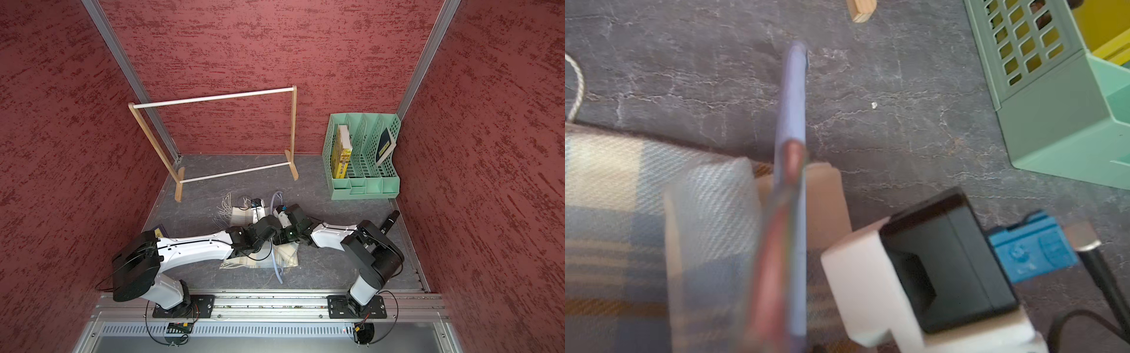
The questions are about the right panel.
(1) Give the 3D distance separating point [905, 305] and point [575, 213].
(a) 62.5 centimeters (b) 16.2 centimeters (c) 8.3 centimeters (d) 31.8 centimeters
Solution: (b)
(2) Give the 3D distance separating point [1071, 347] and point [906, 141].
(a) 33.8 centimeters (b) 21.6 centimeters
Solution: (b)
(3) Give the 3D distance separating point [1119, 85] and point [1117, 52].
(a) 1.2 centimeters (b) 3.9 centimeters (c) 2.7 centimeters (d) 1.8 centimeters
Solution: (b)
(4) Along the viewing direction, how far away is point [1119, 85]?
(a) 158.3 centimeters (b) 37.7 centimeters (c) 77.2 centimeters
Solution: (b)
(5) Is point [1071, 347] farther from the camera than point [905, 305]?
(a) Yes (b) No
Solution: (a)
(6) At what distance from the camera does point [686, 164] appear?
(a) 17.9 centimeters (b) 28.9 centimeters (c) 11.0 centimeters (d) 6.8 centimeters
Solution: (a)
(7) What's the depth to point [906, 141]?
(a) 31.6 centimeters (b) 17.3 centimeters
Solution: (a)
